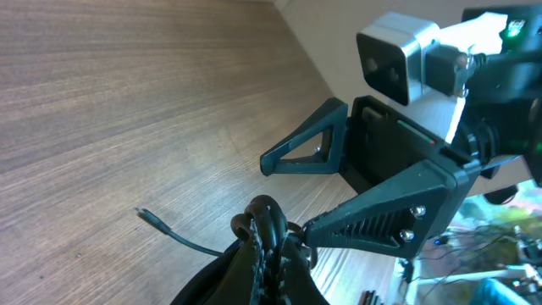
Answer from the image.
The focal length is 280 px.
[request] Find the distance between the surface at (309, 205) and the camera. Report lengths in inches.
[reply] 22.3 in
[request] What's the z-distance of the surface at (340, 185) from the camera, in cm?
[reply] 66.9 cm
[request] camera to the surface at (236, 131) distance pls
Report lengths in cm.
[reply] 51.6 cm
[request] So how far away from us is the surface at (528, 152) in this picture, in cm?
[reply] 19.4 cm
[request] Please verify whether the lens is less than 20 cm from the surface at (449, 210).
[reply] yes
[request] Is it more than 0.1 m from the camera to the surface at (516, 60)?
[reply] yes
